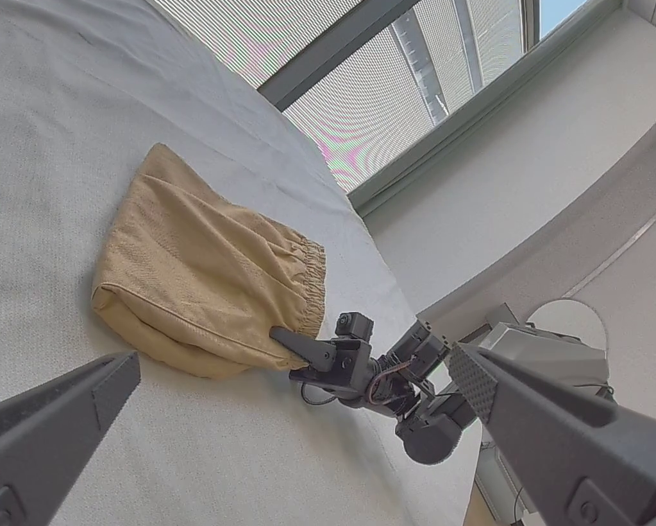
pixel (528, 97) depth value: 188 cm
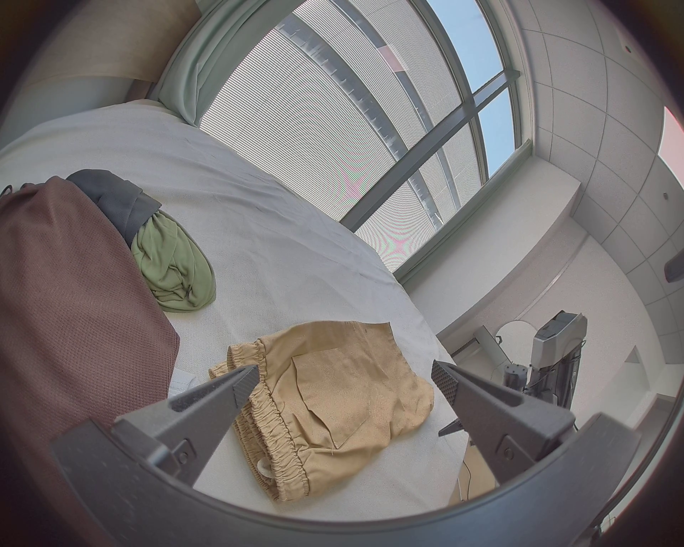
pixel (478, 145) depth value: 143 cm
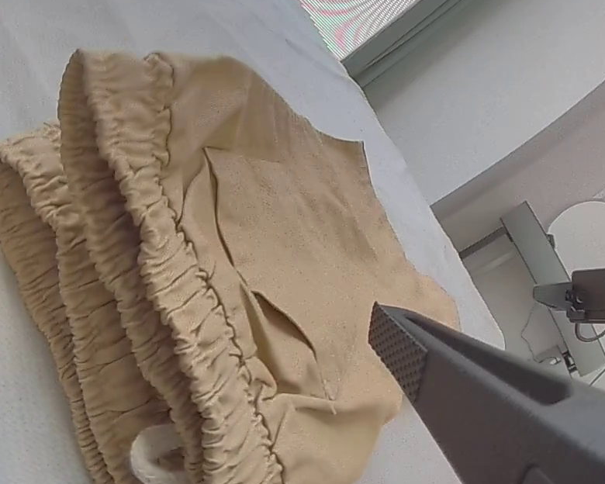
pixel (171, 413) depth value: 10 cm
